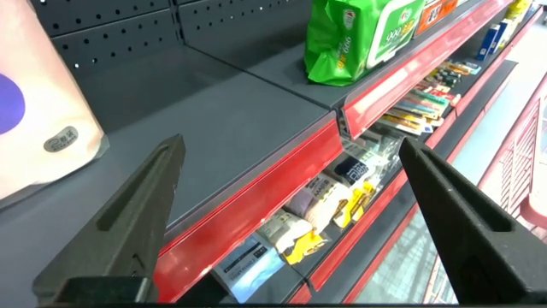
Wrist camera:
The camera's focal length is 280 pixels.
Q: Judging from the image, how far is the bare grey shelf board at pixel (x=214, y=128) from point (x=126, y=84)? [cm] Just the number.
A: 17.1
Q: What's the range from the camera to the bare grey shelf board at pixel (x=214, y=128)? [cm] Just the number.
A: 28.9
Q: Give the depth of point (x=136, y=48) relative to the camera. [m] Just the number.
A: 0.420
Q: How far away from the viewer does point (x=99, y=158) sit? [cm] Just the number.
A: 26.5
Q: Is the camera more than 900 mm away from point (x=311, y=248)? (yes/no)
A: No
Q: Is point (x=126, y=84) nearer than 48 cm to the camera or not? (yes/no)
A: Yes
